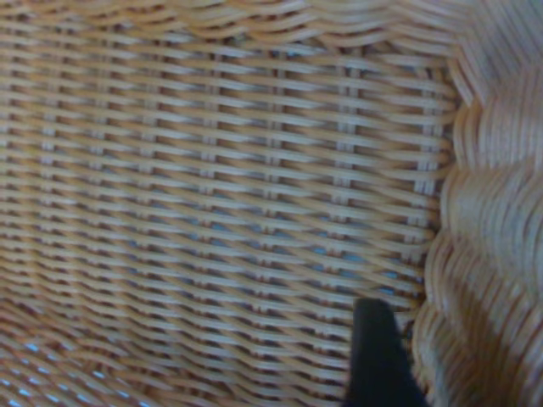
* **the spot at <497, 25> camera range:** 0.137 meters.
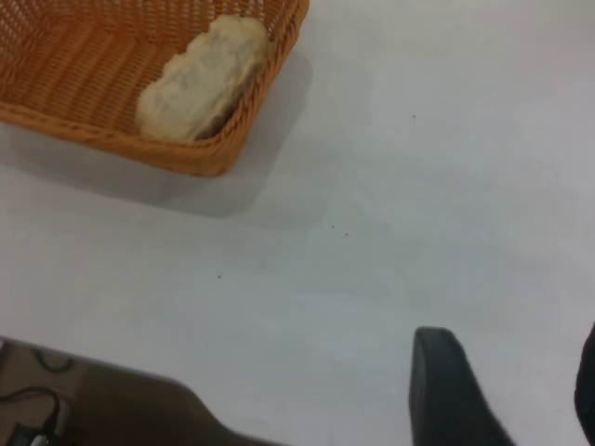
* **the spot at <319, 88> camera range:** 0.544 meters.
